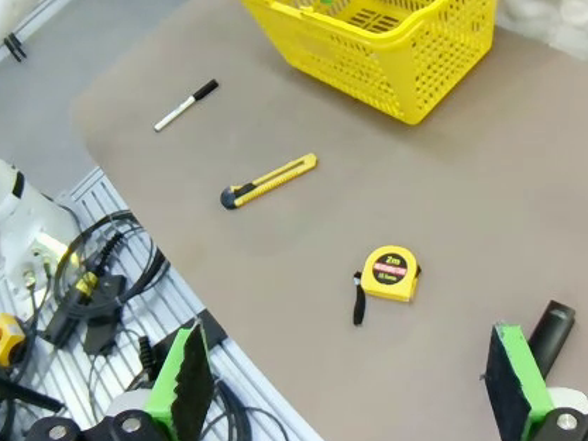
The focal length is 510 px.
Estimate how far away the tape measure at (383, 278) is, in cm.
56.3
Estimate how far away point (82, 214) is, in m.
0.99
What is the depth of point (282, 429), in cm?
63.4
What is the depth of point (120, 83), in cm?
98.7
